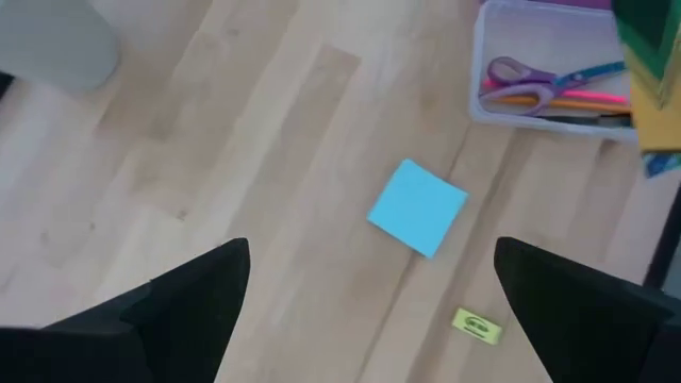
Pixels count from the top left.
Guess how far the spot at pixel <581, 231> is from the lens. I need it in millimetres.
about 364 mm
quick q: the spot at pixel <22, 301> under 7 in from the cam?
no
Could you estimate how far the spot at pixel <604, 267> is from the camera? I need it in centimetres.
about 35.9 cm
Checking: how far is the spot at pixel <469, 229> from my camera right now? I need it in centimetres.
about 36.5 cm
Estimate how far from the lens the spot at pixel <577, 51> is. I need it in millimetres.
about 386 mm
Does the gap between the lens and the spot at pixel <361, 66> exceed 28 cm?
yes
